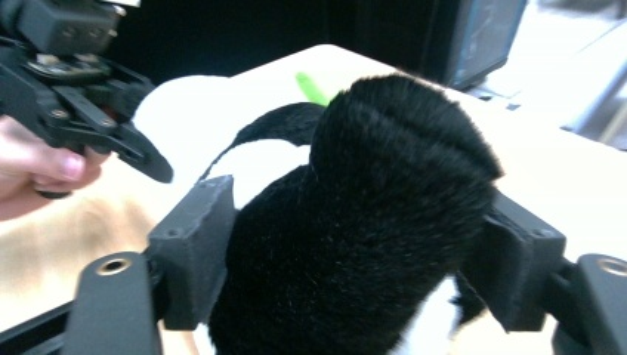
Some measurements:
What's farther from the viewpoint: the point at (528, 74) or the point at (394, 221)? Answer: point at (528, 74)
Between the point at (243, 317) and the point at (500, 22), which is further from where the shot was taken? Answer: point at (500, 22)
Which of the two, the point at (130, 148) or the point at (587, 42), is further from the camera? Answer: point at (587, 42)
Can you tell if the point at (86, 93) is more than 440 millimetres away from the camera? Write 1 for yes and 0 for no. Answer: 0
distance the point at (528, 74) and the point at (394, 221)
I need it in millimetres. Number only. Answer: 2185
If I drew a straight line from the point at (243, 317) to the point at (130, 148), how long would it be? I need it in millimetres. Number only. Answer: 139
